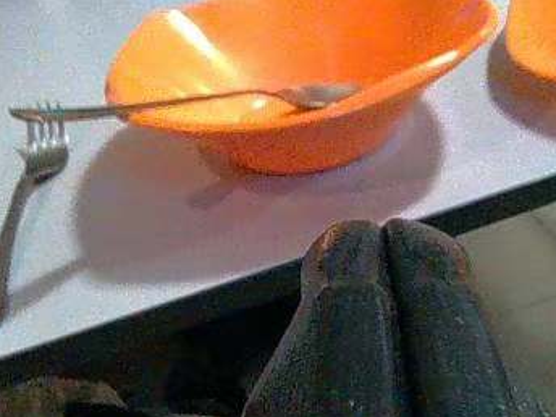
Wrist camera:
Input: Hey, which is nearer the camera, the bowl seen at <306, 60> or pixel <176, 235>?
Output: Pixel <176, 235> is nearer the lens.
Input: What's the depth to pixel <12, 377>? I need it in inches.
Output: Looks like 10.0 in.
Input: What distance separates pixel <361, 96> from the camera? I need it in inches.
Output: Roughly 9.7 in from the viewpoint.
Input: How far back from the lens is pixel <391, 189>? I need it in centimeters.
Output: Maybe 28.5 cm.
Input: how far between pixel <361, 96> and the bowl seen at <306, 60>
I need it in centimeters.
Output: Around 13.3 cm, point to point.
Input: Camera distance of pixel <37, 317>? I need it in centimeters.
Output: It's 26.4 cm away.
